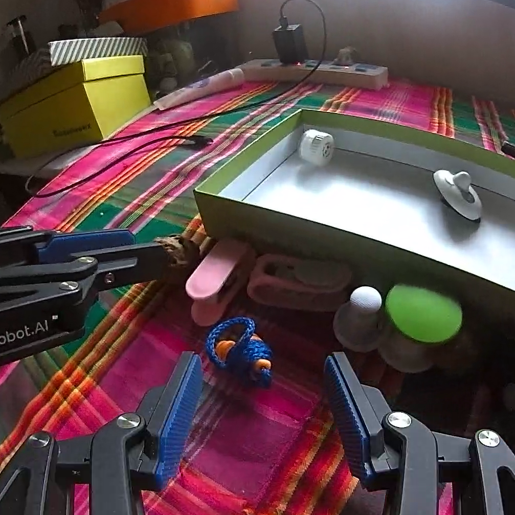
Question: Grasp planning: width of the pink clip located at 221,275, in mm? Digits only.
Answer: 23

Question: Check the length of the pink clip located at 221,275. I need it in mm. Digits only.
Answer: 47

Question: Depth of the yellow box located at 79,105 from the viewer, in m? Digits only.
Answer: 0.345

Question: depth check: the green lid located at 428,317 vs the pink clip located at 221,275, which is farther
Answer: pink clip

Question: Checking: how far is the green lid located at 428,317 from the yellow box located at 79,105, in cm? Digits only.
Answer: 48.1

